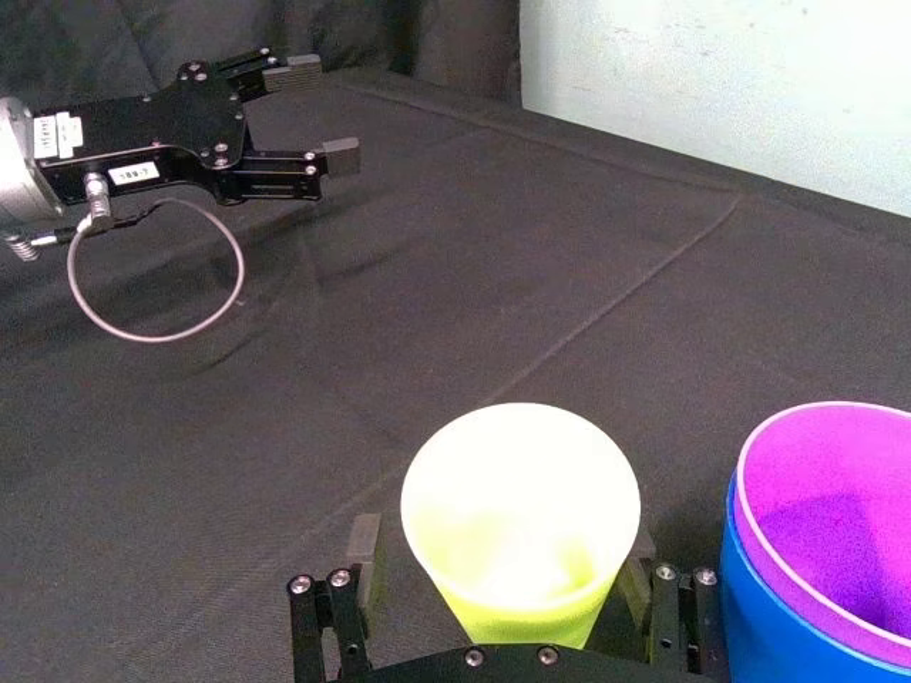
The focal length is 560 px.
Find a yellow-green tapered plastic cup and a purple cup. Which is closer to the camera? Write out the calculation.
Yellow-green tapered plastic cup: pixel (520, 494), depth ≈ 18.5 cm
Purple cup: pixel (823, 468), depth ≈ 16.3 cm
Depths: 16.3 < 18.5
Answer: purple cup
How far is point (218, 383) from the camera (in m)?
0.322
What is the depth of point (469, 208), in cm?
43.6
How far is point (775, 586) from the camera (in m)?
0.124
